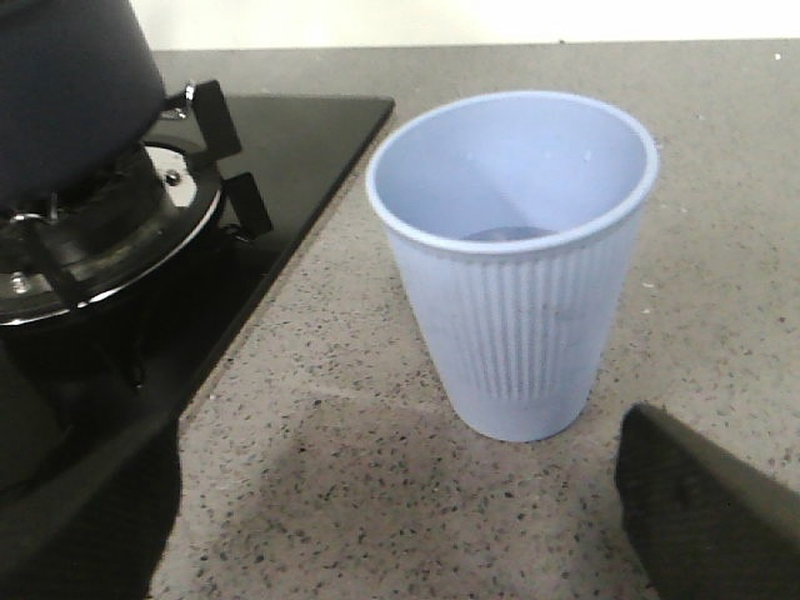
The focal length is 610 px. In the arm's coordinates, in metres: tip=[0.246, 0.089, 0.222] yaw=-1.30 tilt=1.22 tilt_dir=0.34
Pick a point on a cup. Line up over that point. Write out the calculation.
Cup: pixel (506, 194)
Spot straight below the gripper: below the picture
Offset right in the picture ≈ 0.034 m
Offset up in the picture ≈ 0.119 m
Picture right, in the arm's axes = (cos(yaw), sin(yaw)) = (cos(-1.30), sin(-1.30)) = (0.267, -0.964)
Picture up, in the arm's axes = (-sin(yaw), cos(yaw)) = (0.964, 0.267)
Move = offset right × picture right + offset up × picture up = 0.034 × (0.267, -0.964) + 0.119 × (0.964, 0.267) = (0.124, -0.001) m
Goal = tip + move = (0.246, 0.089) + (0.124, -0.001) = (0.370, 0.088) m
Distance to move = √(0.124² + (-0.001)²) = 0.124 m
Already lined up (within 0.02 m)? 0.124 ≥ 0.02, so no
